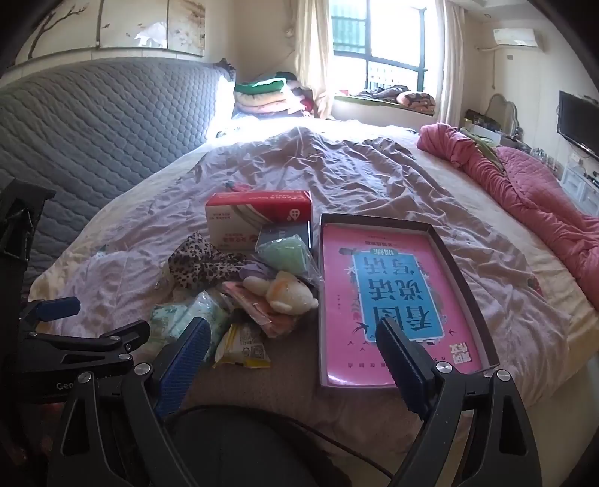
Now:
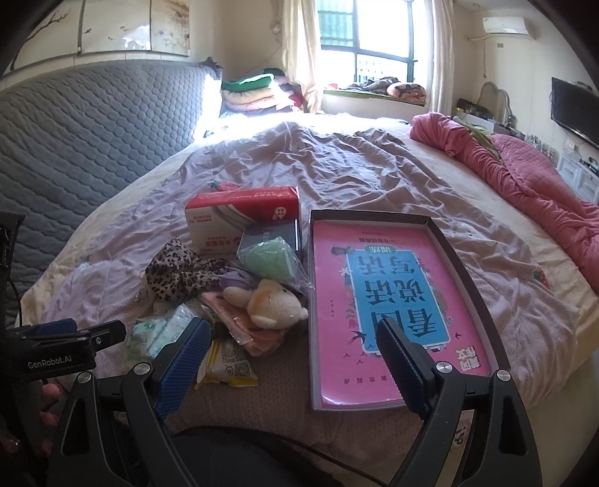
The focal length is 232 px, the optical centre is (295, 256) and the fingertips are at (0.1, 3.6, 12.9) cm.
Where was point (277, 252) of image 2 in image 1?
[294, 248]
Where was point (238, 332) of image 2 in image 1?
[257, 316]
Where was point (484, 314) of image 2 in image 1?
[477, 315]
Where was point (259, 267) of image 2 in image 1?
[277, 261]
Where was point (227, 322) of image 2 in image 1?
[247, 307]
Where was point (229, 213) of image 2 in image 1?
[247, 212]
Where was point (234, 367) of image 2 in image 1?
[251, 348]
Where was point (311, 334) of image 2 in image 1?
[320, 322]
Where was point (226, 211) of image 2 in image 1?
[244, 210]
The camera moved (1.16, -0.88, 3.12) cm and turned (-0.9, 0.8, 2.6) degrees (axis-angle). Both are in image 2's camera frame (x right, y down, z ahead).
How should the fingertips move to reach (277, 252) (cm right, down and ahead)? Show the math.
Same point in image 1: (294, 248)
Lens distortion: small
Without the rotation = (294, 248) rotated by (0.9, -0.8, -2.6) degrees = (290, 244)
Disparity in x = 290 - 277 = 13 px
Pixels from centre = 290 - 295 = -5 px
Depth = (focal length * move right - pixels from centre * move ahead) / disparity = (232 * 1.16 - (-5) * 3.12) / 13 = (269.12 - (-15.6)) / 13 = 284.72 / 13 = 21.9 cm
Right of the camera = (x - centre x) * depth / focal length = (277 - 295) * 21.9 / 232 = -1.7 cm
Down from the camera = (y - centre y) * depth / focal length = (252 - 256) * 21.9 / 232 = -0.4 cm
From the fingertips = (right, down, depth) - fingertips = (-1.7, -0.4, 21.9) - (0.1, 3.6, 12.9) = (-1.8, -4.0, 9.0) cm
If I closed now, would that point be between the fingertips? no
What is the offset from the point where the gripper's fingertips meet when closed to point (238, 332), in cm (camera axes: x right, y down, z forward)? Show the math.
Same point in image 1: (257, 316)
Lens distortion: too large to triangulate
Depth: about 18.3 cm
Right of the camera: about -4.8 cm
Down from the camera: about 6.4 cm
From the fingertips = (right, down, depth) - fingertips = (-4.8, 6.4, 18.3) - (0.1, 3.6, 12.9) = (-4.9, 2.8, 5.4) cm
If I closed now, would that point be between the fingertips? no
